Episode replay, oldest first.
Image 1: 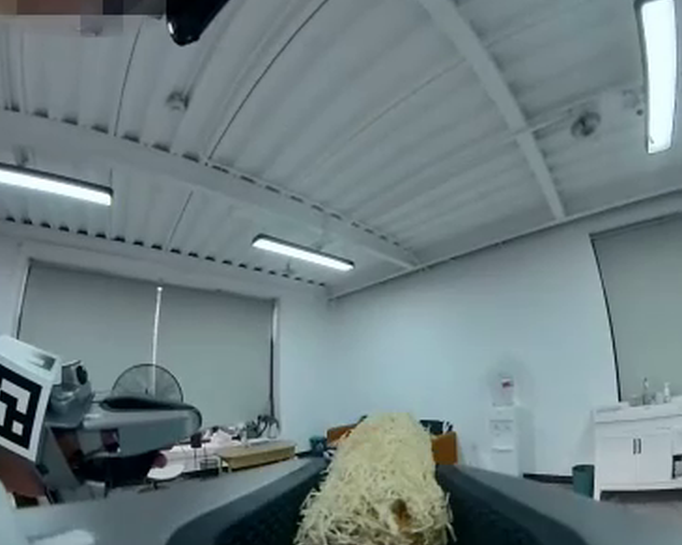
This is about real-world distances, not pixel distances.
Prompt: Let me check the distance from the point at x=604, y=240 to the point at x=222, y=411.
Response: ~5.01 metres

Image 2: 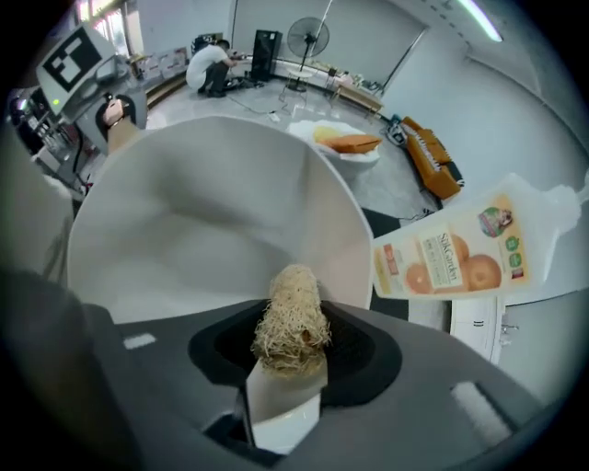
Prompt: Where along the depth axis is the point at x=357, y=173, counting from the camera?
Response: ~1.03 metres

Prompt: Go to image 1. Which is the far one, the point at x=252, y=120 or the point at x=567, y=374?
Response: the point at x=567, y=374

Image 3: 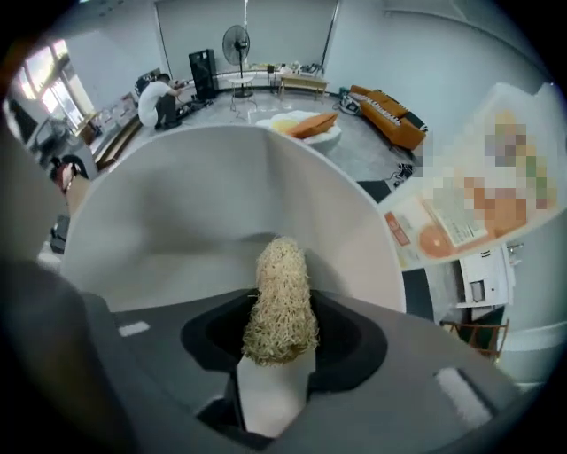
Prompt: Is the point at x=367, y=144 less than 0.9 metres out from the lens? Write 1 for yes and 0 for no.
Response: 0

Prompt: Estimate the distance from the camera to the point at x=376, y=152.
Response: ~1.60 metres

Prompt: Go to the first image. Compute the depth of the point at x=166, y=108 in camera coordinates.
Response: ~1.59 metres

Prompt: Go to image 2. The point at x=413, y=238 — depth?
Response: ~0.15 metres

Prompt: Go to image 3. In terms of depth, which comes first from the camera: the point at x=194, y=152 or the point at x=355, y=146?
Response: the point at x=194, y=152

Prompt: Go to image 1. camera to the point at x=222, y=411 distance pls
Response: ~3.50 metres

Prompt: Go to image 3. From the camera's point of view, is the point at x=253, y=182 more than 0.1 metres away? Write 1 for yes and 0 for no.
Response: 1

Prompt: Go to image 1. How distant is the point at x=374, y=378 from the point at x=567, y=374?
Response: ~2.56 metres

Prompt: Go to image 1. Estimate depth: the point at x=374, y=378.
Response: ~3.87 metres

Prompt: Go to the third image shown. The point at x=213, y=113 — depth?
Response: ~1.61 metres

